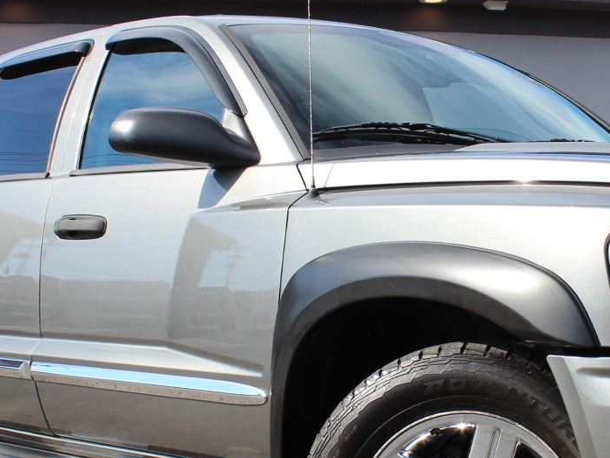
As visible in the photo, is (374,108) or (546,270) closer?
(546,270)

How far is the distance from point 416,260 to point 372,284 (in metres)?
0.14

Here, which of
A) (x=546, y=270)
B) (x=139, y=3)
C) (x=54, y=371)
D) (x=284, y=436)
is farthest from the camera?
(x=139, y=3)

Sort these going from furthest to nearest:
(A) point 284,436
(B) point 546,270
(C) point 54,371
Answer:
(C) point 54,371
(A) point 284,436
(B) point 546,270

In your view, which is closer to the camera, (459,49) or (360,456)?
(360,456)

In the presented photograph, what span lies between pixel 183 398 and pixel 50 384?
69 centimetres

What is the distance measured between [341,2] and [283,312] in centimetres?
694

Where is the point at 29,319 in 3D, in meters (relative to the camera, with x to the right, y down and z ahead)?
(-0.92, 0.30, 3.98)

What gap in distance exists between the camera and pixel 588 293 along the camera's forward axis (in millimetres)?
2464

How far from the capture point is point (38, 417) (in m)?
4.00

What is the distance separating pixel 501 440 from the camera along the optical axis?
2.64 m

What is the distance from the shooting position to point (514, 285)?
2559 mm

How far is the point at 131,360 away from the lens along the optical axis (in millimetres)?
3547

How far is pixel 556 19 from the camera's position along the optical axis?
995 cm

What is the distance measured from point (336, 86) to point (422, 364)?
3.82ft

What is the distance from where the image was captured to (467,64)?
4.19 metres

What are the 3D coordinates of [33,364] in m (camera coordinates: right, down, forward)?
(-0.89, 0.45, 3.92)

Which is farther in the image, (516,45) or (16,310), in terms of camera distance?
(516,45)

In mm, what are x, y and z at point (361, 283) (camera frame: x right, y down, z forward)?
(140, 132, 2845)

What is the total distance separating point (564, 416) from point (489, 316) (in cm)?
28

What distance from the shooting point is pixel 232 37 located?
3.76 m

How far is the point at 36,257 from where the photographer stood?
3976mm

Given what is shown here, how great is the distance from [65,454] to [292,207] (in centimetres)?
139
